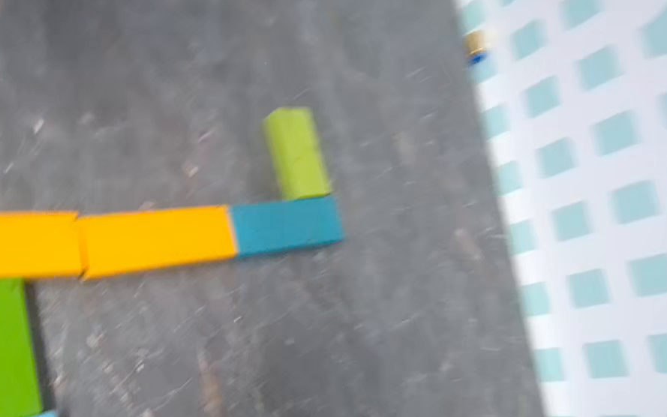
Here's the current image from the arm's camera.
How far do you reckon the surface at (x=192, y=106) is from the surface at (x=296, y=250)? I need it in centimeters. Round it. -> roughly 11 centimeters
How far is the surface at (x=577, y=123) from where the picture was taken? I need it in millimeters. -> roughly 550 millimeters
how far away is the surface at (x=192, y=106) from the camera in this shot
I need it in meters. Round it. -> roughly 0.33 meters
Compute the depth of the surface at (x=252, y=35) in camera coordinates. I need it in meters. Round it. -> roughly 0.39 meters
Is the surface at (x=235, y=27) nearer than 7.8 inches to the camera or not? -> no
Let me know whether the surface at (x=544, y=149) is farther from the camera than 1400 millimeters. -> no
